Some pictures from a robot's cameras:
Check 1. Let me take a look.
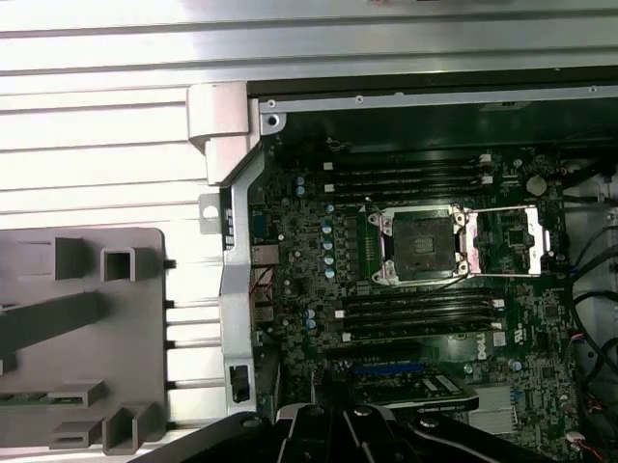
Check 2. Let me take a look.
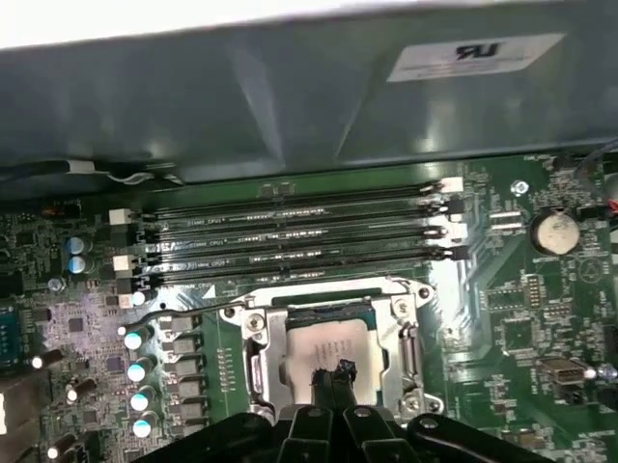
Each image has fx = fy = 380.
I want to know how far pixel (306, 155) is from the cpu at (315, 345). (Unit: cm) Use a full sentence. The straight-line distance between pixel (306, 155) and the cpu at (315, 345) is 8.6 cm.
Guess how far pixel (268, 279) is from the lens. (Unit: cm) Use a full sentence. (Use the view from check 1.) From the lens, pixel (268, 279) is about 33.3 cm away.
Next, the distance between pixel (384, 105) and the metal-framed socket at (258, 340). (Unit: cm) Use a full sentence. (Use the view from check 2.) A string stretched from pixel (384, 105) to the metal-framed socket at (258, 340) would measure 12.5 cm.
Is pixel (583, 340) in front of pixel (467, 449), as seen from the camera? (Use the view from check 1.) No
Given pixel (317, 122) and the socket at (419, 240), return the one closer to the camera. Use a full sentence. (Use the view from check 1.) In the comparison between pixel (317, 122) and the socket at (419, 240), the closer to the camera is pixel (317, 122).
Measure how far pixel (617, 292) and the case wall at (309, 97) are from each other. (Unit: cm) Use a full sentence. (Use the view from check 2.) A straight line from pixel (617, 292) to the case wall at (309, 97) would be 19.2 cm long.
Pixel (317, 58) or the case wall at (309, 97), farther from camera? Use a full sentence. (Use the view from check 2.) Seen from the camera, of pixel (317, 58) and the case wall at (309, 97) the further one is the case wall at (309, 97).
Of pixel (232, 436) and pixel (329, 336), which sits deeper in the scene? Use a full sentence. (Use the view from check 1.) Measured from the camera, the farther of pixel (232, 436) and pixel (329, 336) is pixel (329, 336).
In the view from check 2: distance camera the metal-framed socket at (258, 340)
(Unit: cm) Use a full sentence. The camera depth at the metal-framed socket at (258, 340) is 18.3 cm.
